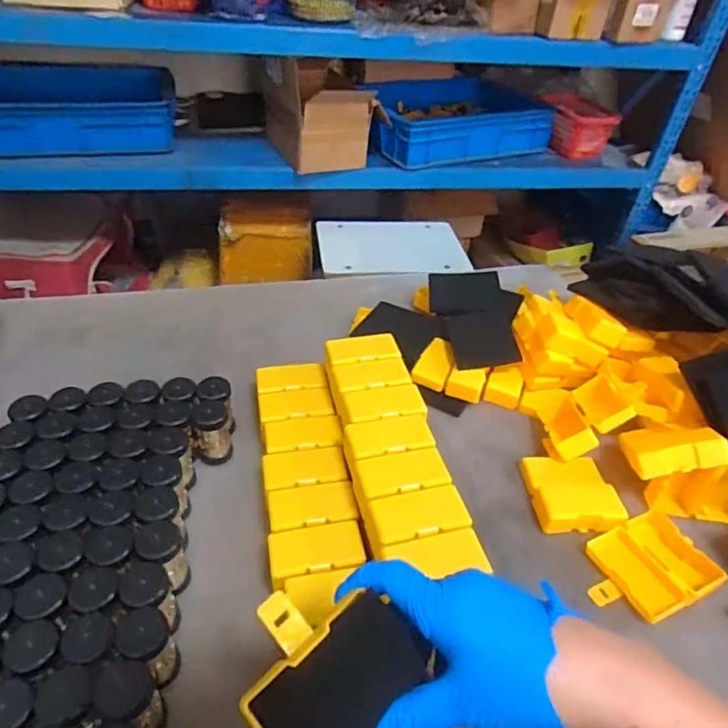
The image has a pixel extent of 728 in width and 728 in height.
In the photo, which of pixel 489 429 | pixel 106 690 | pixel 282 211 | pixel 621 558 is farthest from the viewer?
pixel 282 211

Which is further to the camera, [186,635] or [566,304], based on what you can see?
[566,304]

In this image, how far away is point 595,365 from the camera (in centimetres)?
64.4

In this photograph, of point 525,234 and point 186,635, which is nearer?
point 186,635

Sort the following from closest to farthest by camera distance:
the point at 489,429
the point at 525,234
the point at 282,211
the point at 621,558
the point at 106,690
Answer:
the point at 106,690 < the point at 621,558 < the point at 489,429 < the point at 282,211 < the point at 525,234

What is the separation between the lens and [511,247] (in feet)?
5.884

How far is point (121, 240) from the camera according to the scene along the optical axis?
1.634 metres

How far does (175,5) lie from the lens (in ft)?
3.720

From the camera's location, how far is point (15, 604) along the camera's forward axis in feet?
1.262

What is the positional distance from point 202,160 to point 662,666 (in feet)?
4.475

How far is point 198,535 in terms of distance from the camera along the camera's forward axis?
0.503 m

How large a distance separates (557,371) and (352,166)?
0.845m

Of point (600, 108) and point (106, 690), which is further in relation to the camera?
point (600, 108)

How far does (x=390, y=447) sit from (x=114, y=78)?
1273 mm

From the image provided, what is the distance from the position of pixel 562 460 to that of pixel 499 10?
1.016 m

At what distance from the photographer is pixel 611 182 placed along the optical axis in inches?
57.24

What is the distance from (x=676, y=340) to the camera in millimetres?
699

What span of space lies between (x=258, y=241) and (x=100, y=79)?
1.707 feet

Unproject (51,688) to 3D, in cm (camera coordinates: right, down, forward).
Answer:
(-20.3, 21.0, 34.7)

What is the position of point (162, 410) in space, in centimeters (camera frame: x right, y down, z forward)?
(-20.2, 4.7, 53.6)

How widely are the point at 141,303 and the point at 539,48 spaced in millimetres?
1068

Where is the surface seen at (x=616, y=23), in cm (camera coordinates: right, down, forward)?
(55.6, -74.9, 117.8)

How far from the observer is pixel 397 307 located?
0.739m
